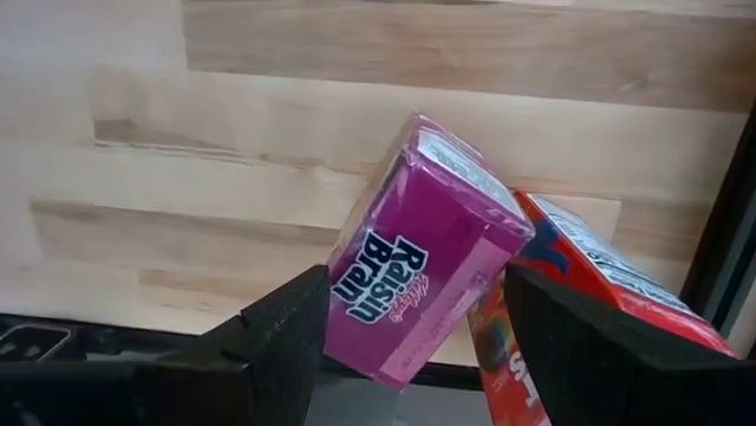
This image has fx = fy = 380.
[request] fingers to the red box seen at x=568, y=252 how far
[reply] about 74 millimeters
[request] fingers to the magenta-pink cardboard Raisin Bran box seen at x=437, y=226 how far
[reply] about 16 millimeters
